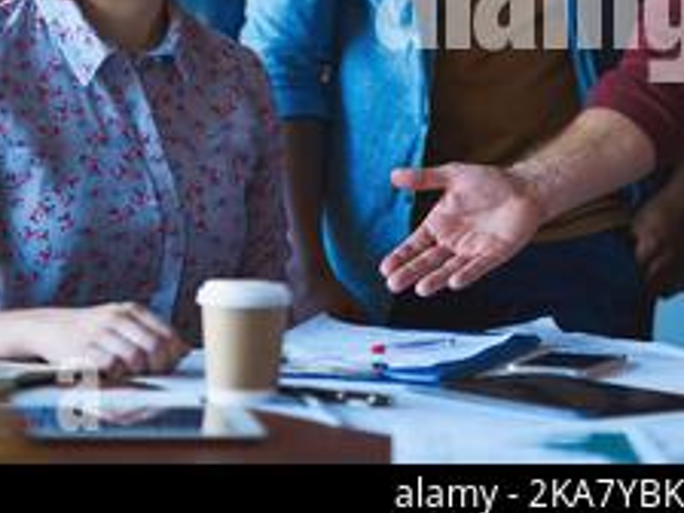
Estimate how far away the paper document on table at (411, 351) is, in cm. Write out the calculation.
Edges: (283, 345), (525, 356)
Real size parallel to the image plane ~ 22.6 cm
Size in the image = sqrt((525 - 283)**2 + (356 - 345)**2) = 242 px
Focal length ~ 6310 px
Depth = focal length * real size / size in the image = 6310 * 22.6 / 242 = 589.3 cm
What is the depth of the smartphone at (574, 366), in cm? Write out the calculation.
Edges: (514, 363), (621, 369)
Real size parallel to the image plane ~ 9.9 cm
Size in the image = sqrt((621 - 514)**2 + (369 - 363)**2) = 107 px
Depth = focal length * real size / size in the image = 6310 * 9.9 / 107 = 583.8 cm
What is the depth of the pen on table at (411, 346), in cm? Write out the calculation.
Edges: (369, 349), (453, 342)
Real size parallel to the image plane ~ 7.8 cm
Size in the image = sqrt((453 - 369)**2 + (349 - 342)**2) = 84 px
Depth = focal length * real size / size in the image = 6310 * 7.8 / 84 = 585.9 cm
